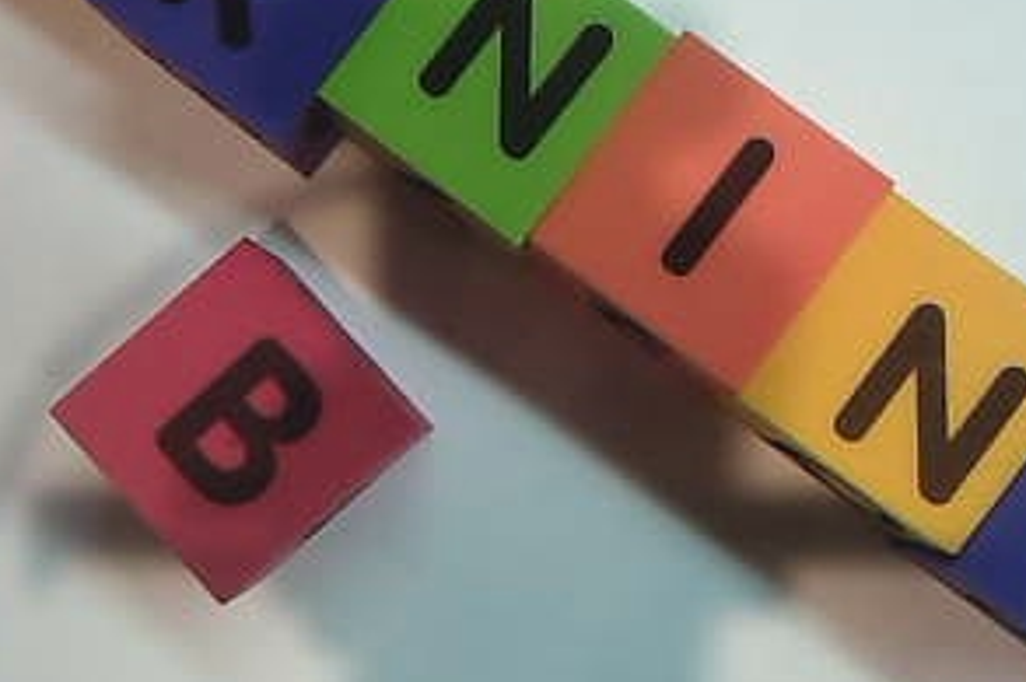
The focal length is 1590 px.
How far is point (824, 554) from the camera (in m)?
0.350
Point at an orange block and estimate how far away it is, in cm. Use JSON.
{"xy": [716, 208], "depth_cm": 30.3}
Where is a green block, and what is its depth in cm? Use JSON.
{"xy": [498, 113], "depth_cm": 30.4}
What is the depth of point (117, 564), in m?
0.352
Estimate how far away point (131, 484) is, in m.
0.303
